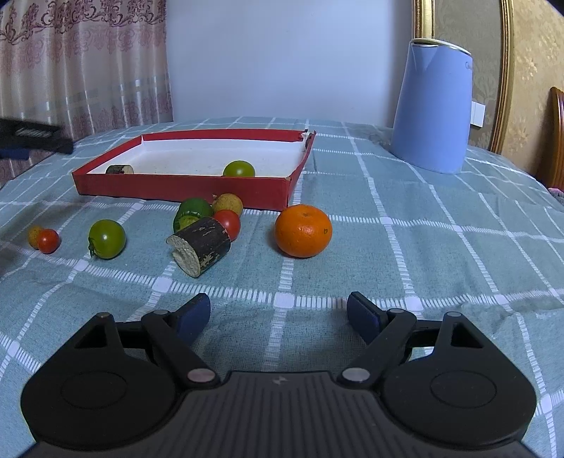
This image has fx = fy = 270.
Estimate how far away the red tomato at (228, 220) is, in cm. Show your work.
Actual size ~ 2.4 cm
Endpoints: (220, 210), (238, 233)
Size in the image = sqrt((238 - 220)**2 + (233 - 210)**2) = 29 px
Distance = focal length * actual size / size in the image = 270 * 2.4 / 29 = 22.3 cm
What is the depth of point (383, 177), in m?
0.332
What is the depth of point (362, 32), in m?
0.763
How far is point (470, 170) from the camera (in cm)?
39.7
